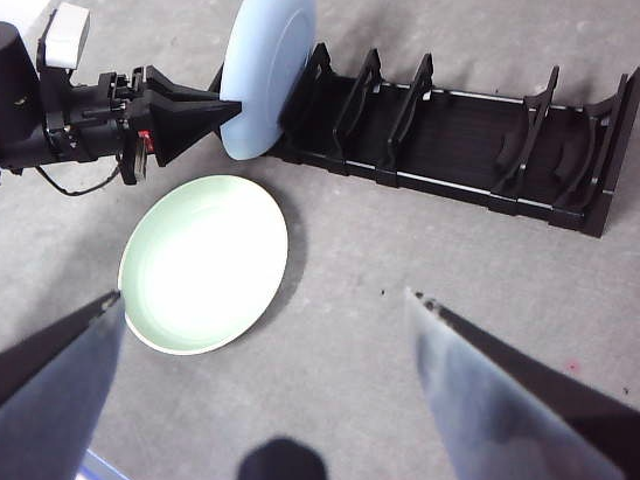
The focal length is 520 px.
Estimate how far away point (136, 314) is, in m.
0.557
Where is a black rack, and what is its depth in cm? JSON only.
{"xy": [529, 157], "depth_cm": 44.3}
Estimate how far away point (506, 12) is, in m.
0.579
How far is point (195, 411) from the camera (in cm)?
50.7
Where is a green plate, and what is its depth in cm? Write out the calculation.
Location: (204, 256)
Endpoints: (134, 333), (270, 197)
Apparent span = √((270 - 134)² + (333 - 197)²) = 192 px
True span ≈ 19.7 cm
Distance = focal length · true span / apparent span = 520 · 19.7 / 192 = 53.4 cm
